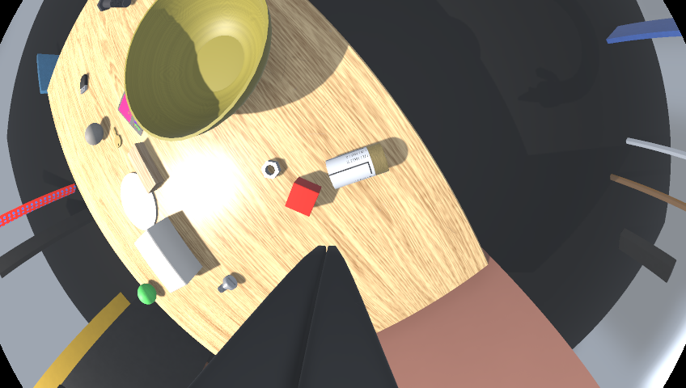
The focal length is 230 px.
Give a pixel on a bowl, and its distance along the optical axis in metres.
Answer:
(195, 64), 0.224 metres

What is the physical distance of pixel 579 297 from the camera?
129.4 centimetres

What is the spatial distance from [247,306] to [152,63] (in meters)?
0.385

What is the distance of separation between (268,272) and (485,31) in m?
1.272

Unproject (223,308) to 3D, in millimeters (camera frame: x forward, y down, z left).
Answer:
(337, 200, 209)

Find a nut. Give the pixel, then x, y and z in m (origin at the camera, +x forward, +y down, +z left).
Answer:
(267, 172), at (0.263, -0.025, 0.089)

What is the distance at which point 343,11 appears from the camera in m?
0.778

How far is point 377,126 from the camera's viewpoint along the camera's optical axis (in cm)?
25.3

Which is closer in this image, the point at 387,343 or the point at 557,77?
the point at 387,343

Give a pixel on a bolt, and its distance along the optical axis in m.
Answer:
(227, 284), 0.294 m

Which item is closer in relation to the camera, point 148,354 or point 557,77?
point 557,77

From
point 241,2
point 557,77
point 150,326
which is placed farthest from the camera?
point 150,326

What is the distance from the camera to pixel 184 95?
227 mm

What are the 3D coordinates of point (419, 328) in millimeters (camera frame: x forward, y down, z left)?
(299, 204, -116)

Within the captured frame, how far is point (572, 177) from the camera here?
964mm

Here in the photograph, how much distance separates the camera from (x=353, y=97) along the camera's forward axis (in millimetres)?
244

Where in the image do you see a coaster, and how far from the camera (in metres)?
(138, 202), 0.279 metres

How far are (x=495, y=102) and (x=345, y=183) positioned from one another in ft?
3.416

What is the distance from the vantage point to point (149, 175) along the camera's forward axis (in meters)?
0.250

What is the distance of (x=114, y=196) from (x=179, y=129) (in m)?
0.265

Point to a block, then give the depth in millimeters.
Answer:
(302, 196), 246 millimeters

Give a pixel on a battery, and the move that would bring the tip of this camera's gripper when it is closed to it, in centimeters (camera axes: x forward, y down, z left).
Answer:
(357,165), offset (12.3, -5.6, -2.2)

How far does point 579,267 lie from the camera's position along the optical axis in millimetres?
1178
